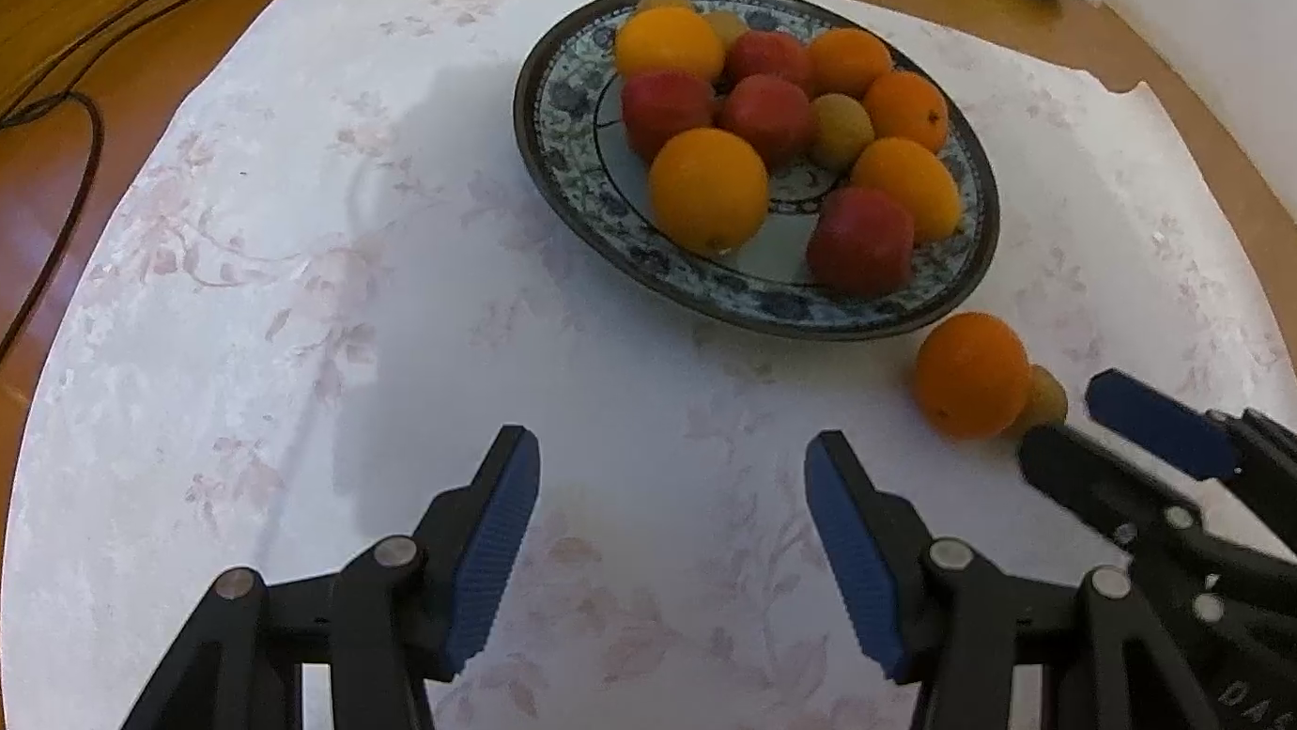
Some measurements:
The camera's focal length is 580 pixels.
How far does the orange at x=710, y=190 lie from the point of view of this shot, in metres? 0.149 metres.
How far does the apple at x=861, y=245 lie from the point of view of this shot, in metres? 0.149 metres.
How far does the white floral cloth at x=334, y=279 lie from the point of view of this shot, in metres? 0.150 metres.
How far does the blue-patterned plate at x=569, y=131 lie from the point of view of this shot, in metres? 0.182 metres.
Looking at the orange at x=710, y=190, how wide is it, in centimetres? 3.2 centimetres.
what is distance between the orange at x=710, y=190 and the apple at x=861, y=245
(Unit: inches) 1.7 inches.
